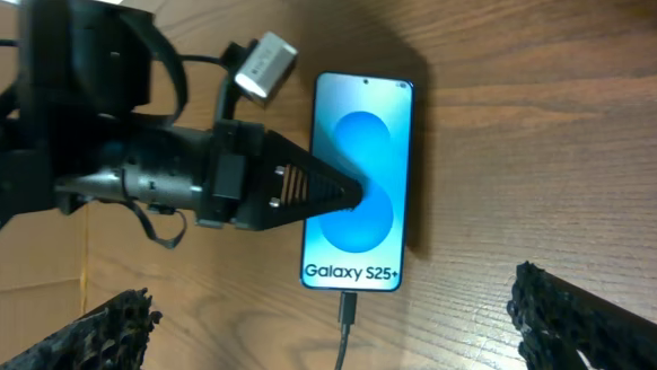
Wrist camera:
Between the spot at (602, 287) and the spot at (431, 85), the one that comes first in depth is the spot at (602, 287).
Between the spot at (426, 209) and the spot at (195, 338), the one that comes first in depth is the spot at (426, 209).
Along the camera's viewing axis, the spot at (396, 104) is 26.8 centimetres out.
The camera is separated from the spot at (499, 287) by 25.8 centimetres.
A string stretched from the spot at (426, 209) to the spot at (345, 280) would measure 8.7 centimetres.
